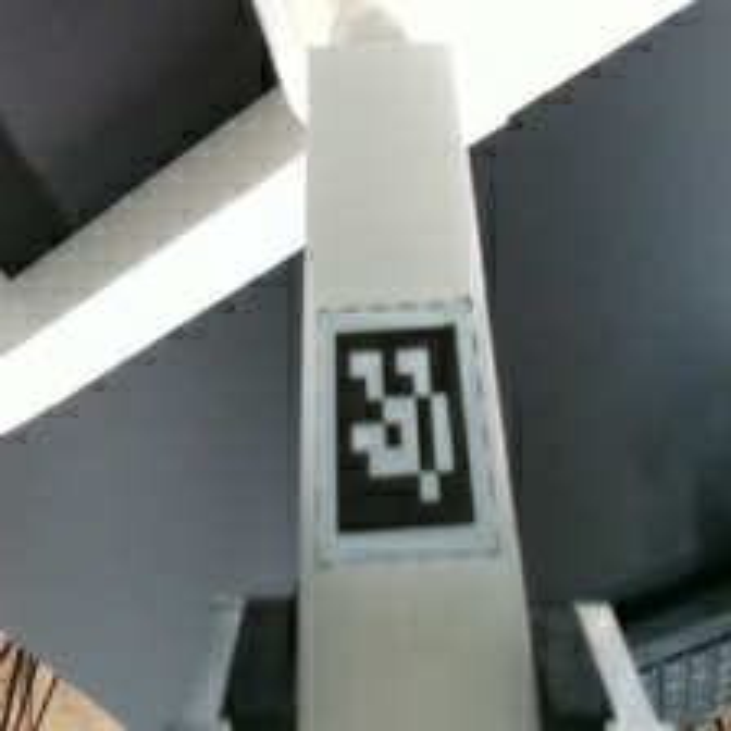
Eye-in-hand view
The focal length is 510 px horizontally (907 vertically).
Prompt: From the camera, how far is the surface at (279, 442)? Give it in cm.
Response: 27.9 cm

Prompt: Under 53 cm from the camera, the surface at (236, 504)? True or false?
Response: True

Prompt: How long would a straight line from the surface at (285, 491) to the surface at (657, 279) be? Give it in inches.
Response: 8.0 in

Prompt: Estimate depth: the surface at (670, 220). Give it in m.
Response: 0.228 m

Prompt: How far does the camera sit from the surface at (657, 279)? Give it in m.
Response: 0.244 m

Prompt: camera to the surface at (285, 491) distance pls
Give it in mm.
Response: 299 mm

